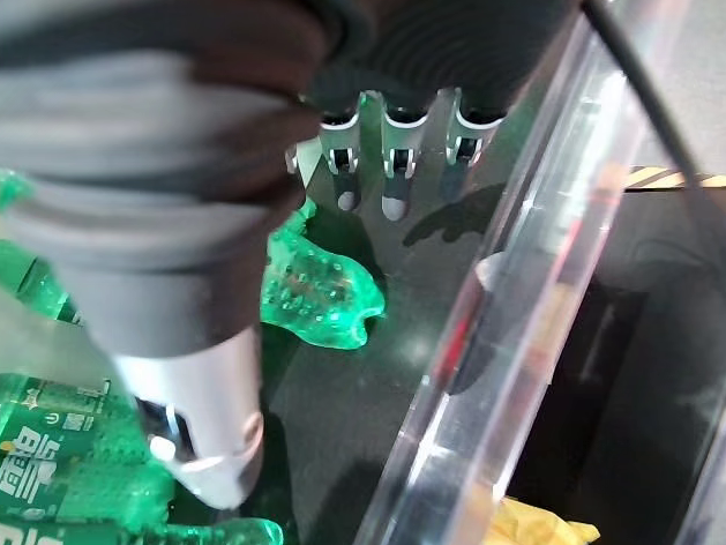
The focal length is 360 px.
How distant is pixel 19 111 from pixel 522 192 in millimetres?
153

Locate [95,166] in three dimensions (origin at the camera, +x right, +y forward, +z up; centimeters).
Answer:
(-2.8, 3.7, 1.1)

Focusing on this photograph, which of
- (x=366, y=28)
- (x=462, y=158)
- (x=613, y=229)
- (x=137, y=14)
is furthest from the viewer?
(x=613, y=229)

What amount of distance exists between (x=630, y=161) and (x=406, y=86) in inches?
4.68

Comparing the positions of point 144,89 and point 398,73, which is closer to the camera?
point 144,89

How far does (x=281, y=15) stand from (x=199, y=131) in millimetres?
15

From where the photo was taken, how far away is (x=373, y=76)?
0.231 feet

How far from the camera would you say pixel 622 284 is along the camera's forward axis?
189 mm

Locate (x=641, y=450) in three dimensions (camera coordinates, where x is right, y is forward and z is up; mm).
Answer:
(120, 160, -77)

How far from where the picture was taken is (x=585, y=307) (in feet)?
0.62

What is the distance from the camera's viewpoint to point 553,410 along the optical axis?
0.587 feet

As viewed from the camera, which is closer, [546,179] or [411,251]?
[546,179]

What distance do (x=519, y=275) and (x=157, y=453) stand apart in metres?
0.13

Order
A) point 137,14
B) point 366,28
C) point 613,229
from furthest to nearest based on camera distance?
point 613,229 > point 366,28 > point 137,14

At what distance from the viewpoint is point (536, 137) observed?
158 millimetres

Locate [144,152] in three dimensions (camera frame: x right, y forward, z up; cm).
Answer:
(-2.2, 3.7, 1.2)

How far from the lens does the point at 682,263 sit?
18.1cm

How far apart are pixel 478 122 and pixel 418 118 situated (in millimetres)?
19

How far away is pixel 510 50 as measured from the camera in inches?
2.72

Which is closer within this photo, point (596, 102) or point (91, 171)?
point (91, 171)

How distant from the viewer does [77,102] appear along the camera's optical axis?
35 millimetres

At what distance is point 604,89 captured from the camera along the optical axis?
0.488 ft

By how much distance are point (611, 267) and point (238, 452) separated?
0.20m
